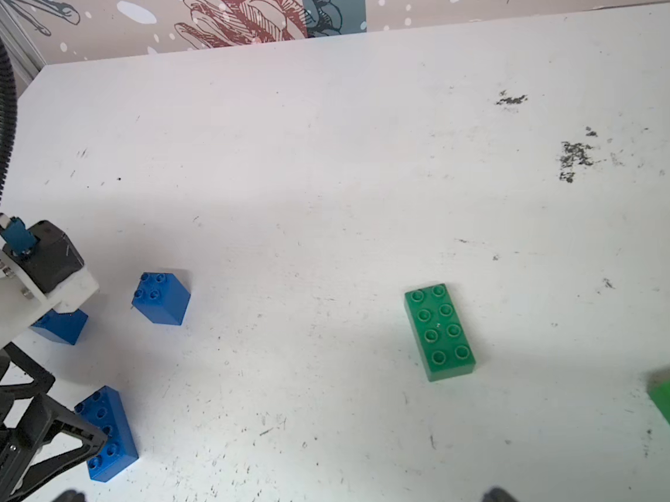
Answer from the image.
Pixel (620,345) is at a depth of 0.301 m.
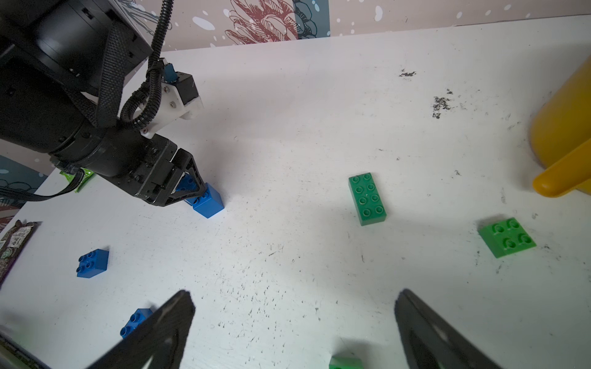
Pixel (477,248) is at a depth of 0.243 m.
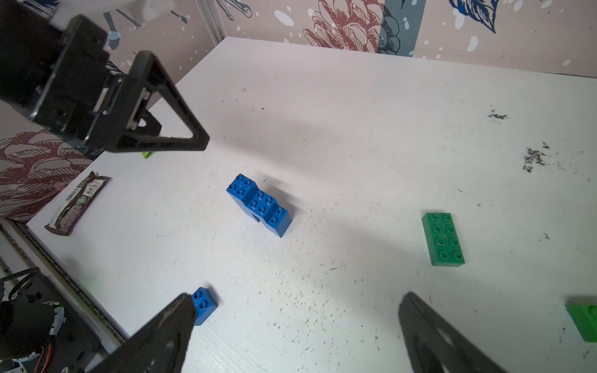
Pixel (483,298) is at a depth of 0.253 m.
